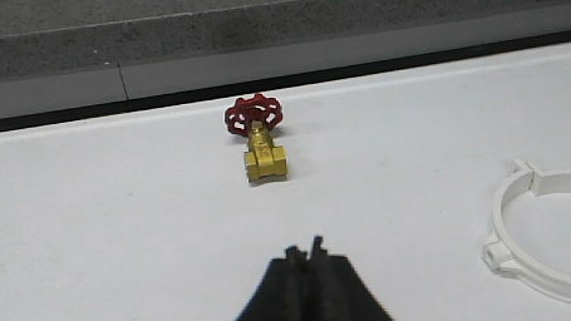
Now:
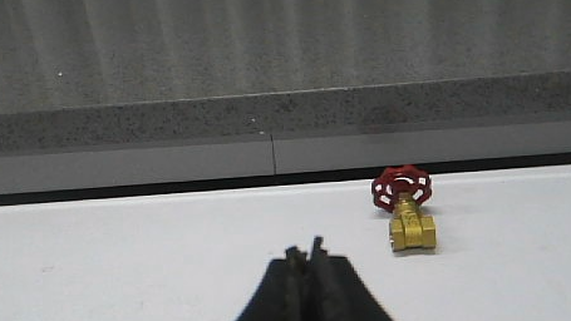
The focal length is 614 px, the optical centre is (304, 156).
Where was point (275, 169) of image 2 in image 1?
[126, 95]
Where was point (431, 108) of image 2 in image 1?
[278, 28]
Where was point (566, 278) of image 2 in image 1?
[399, 195]
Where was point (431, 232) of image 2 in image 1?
[282, 162]
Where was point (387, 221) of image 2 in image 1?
[241, 147]
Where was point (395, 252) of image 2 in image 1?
[251, 182]
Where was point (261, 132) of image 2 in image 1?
[106, 62]
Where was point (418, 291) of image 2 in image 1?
[272, 222]
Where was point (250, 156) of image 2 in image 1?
[97, 85]
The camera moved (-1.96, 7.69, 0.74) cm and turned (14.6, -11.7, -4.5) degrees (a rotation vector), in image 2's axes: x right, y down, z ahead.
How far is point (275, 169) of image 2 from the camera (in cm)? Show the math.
Match in image 1: (126, 95)
Lens distortion: small
Corrected for the turn = (126, 95) rotated by (-14.6, 11.7, 4.5) degrees = (255, 244)
Disparity in y = 244 − 169 = 75 px
Pixels from centre = 244 − 156 = 88 px
Depth = (focal length × move down − pixels from centre × move ahead) / disparity = (614 × 7.69 − 88 × 0.74) / 75 = (4721.66 − 65.12) / 75 = 4656.54 / 75 = 62.1 cm
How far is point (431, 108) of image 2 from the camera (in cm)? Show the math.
Match in image 1: (278, 28)
Lens distortion: small
Corrected for the turn = (278, 28) rotated by (-14.6, 11.7, 4.5) degrees = (408, 189)
Disparity in y = 189 − 108 = 81 px
Pixels from centre = 189 − 156 = 33 px
Depth = (focal length × move down − pixels from centre × move ahead) / disparity = (614 × 7.69 − 33 × 0.74) / 81 = (4721.66 − 24.42) / 81 = 4697.24 / 81 = 58.0 cm
